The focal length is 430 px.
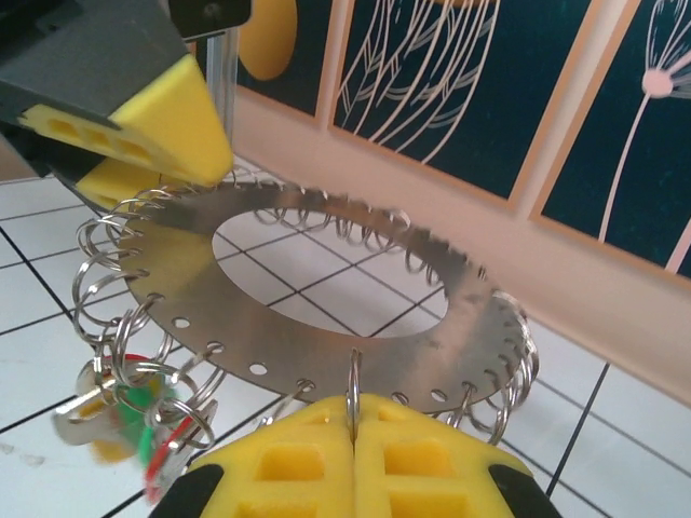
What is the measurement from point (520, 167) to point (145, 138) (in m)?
0.480

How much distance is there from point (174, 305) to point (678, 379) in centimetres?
56.0

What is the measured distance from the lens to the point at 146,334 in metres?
0.386

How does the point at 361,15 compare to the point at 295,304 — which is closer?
the point at 295,304

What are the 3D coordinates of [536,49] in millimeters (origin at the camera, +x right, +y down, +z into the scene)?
(212, -239, 470)

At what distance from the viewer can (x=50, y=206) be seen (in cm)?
53.7

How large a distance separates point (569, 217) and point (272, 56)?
0.548 metres

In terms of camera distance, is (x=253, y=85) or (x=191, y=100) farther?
(x=253, y=85)

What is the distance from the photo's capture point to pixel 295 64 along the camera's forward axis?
70.6 cm

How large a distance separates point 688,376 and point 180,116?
0.565 metres

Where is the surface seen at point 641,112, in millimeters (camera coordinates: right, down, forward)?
(299, -152, 425)

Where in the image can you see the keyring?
(216, 286)

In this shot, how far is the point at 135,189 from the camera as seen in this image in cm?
18.0

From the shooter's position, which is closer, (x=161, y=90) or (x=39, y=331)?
(x=161, y=90)

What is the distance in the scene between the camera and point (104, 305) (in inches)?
15.97

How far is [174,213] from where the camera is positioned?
0.158 meters

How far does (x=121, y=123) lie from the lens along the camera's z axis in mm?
125

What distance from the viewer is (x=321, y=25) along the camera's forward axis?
2.133 ft
